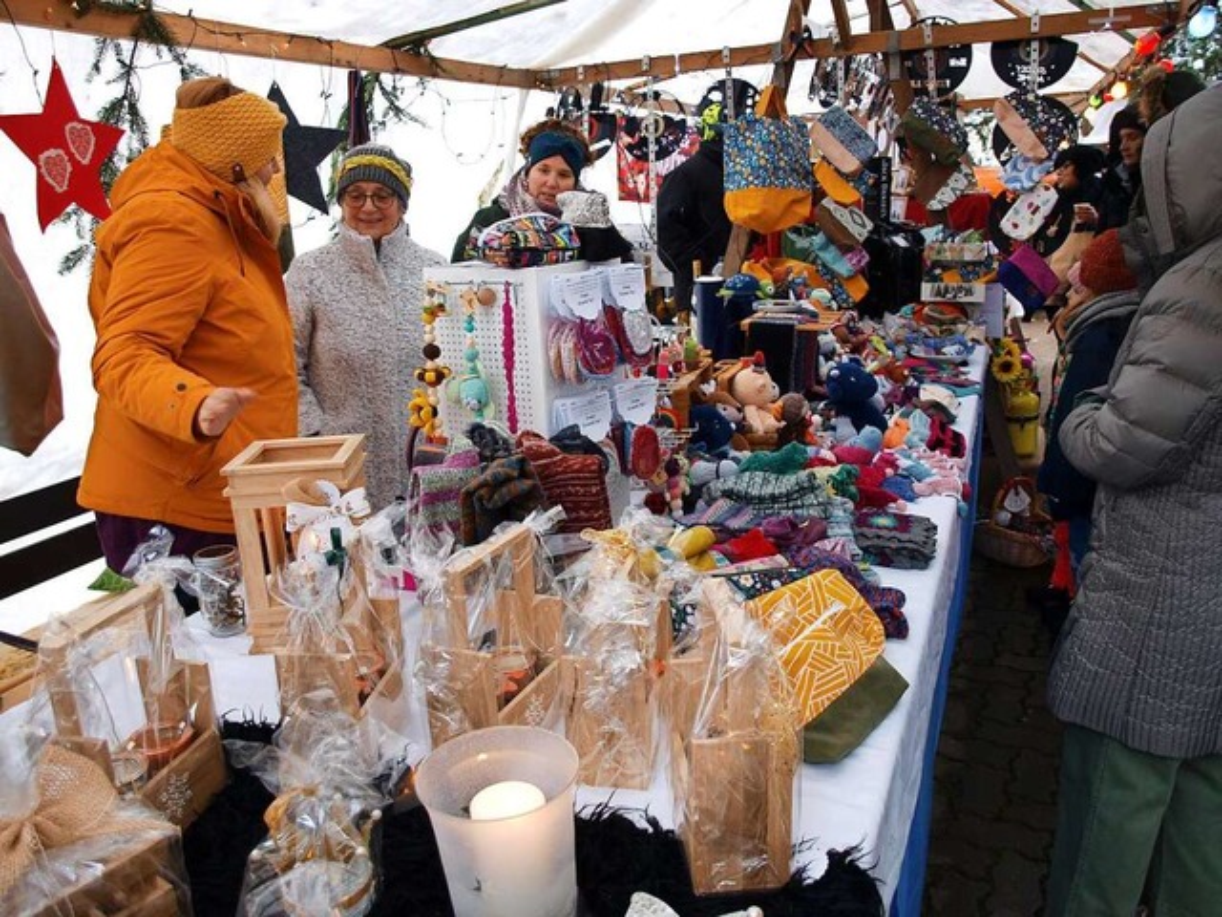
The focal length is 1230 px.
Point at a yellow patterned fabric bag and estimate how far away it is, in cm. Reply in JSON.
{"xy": [820, 637], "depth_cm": 135.0}
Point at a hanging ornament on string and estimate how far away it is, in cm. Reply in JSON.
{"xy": [430, 367], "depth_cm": 179.4}
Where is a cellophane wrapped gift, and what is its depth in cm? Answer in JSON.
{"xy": [739, 761], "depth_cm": 110.1}
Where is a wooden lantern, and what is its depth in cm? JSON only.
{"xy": [268, 505], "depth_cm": 145.2}
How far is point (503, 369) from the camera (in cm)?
175.8
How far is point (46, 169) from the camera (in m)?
2.27
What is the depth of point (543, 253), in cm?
174.5
